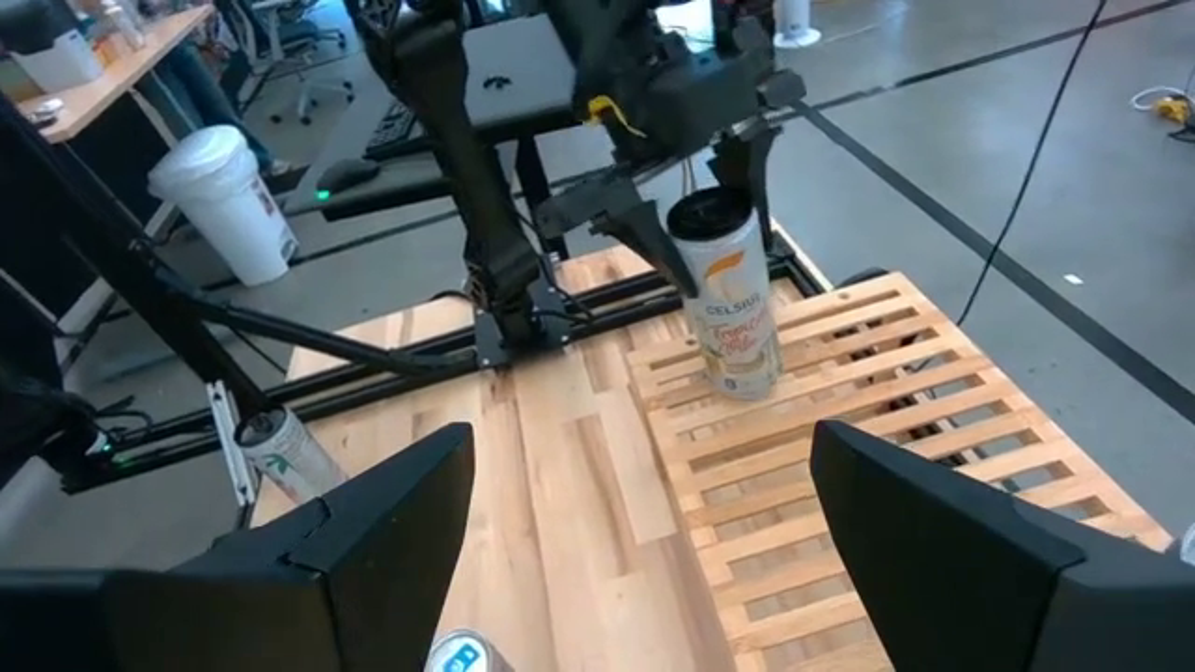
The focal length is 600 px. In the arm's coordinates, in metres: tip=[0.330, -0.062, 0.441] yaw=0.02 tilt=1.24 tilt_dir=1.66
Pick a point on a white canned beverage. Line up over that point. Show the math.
White canned beverage: pixel (734, 307)
Going straight down, the gripper lands: below the image
Error right in the image ≈ 0.050 m
Error up in the image ≈ 0.248 m
Image right, in the arm's axes = (cos(yaw), sin(yaw)) = (cos(0.02), sin(0.02)) = (1.000, 0.020)
Image up, in the arm's axes = (-sin(yaw), cos(yaw)) = (-0.020, 1.000)
Move = error right * image right + error up * image up = 0.050 * (1.000, 0.020) + 0.248 * (-0.020, 1.000) = (0.045, 0.249) m
New position = tip + move = (0.330, -0.062) + (0.045, 0.249) = (0.375, 0.187) m
Length of the move = sqrt(0.045^2 + 0.249^2) = 0.253 m
Lined up already (within 0.02 m)? 0.253 >= 0.02, so no
